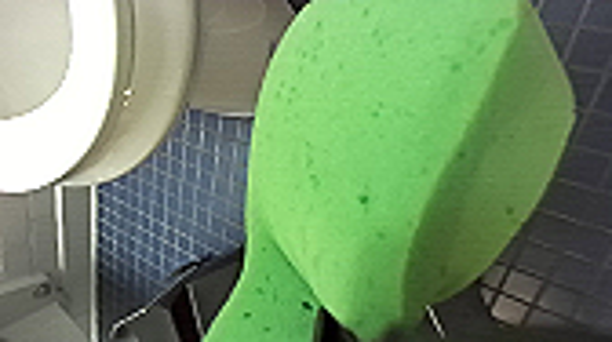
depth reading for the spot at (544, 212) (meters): 0.491
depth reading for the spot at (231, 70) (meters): 0.526
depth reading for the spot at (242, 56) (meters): 0.527
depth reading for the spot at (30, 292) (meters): 0.944
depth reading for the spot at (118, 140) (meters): 0.272
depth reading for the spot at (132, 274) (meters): 1.046
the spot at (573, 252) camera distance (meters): 0.485
